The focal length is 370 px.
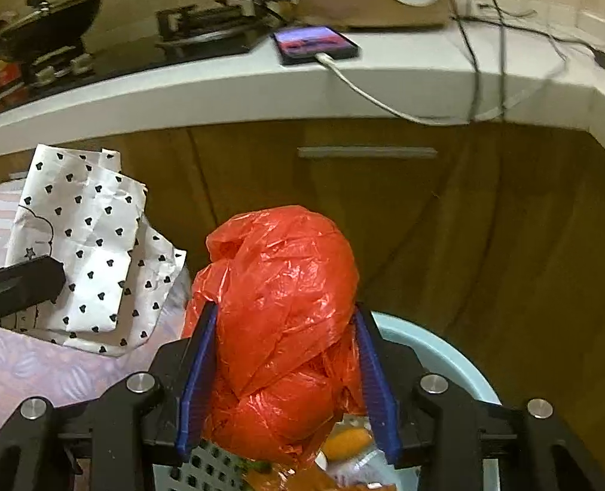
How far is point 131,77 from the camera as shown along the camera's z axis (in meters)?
0.400

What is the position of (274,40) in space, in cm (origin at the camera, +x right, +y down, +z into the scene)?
(-3.4, -25.8, 41.3)

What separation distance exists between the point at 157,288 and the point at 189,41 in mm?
503

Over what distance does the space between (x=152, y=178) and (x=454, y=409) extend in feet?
1.503

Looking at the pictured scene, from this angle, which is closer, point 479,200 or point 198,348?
point 198,348

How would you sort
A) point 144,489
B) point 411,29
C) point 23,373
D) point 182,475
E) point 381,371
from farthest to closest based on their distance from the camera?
1. point 411,29
2. point 182,475
3. point 23,373
4. point 381,371
5. point 144,489

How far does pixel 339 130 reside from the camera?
1.183ft

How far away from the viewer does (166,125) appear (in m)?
0.370

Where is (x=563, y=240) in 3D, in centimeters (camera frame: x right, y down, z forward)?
(33.1, -0.2, 38.3)

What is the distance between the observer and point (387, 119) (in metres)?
0.342

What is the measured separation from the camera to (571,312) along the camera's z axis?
354 millimetres

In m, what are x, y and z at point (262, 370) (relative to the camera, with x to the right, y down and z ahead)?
(-0.011, 0.036, 0.101)

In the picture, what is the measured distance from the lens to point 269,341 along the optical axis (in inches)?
4.00

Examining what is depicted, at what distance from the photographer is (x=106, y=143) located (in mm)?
414

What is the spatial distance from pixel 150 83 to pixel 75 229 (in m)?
0.286

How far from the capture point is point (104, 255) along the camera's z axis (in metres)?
0.145

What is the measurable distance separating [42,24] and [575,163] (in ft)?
2.993

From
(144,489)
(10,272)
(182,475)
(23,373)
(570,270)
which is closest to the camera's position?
(144,489)

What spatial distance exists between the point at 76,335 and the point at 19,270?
0.039 meters

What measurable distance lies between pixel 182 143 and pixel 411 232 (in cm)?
29.4

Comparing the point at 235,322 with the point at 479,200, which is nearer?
the point at 235,322

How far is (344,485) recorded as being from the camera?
0.347m

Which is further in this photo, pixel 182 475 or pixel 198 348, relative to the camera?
pixel 182 475
